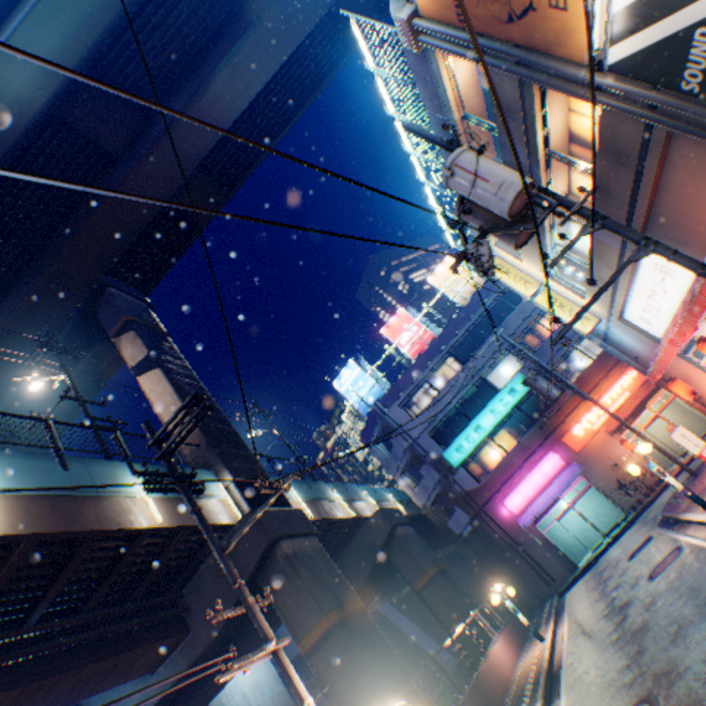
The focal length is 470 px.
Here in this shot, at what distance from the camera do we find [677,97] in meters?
8.43

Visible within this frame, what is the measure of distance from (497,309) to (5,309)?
31.2 meters

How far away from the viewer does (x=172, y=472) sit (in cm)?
1079

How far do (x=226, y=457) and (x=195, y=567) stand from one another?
4.08 meters

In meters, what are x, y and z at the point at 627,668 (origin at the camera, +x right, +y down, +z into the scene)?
(5.44, 6.28, 10.54)

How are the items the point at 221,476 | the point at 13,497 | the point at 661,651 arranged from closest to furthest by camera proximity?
the point at 661,651
the point at 13,497
the point at 221,476

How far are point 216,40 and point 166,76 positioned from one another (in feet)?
10.1

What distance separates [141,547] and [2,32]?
18.9 metres

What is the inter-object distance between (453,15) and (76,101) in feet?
56.2

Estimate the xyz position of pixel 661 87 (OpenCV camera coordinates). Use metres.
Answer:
(5.26, -4.61, 8.21)

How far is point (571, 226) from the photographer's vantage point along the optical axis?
1748cm

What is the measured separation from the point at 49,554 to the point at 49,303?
15333mm

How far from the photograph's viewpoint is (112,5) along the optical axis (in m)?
16.4

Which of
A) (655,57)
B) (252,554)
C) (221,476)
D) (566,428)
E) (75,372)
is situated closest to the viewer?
(655,57)

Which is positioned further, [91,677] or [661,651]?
[91,677]

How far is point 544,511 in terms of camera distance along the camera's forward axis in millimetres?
31117

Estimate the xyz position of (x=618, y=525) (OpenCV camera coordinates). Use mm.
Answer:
(15008, 9675, 29269)

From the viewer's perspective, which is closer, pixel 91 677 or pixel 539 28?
pixel 539 28

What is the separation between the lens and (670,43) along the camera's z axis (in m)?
7.40

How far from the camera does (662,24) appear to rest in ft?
23.6

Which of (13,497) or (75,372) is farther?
(75,372)

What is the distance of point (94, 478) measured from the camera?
1321 centimetres

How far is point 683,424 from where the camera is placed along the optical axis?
3219 centimetres
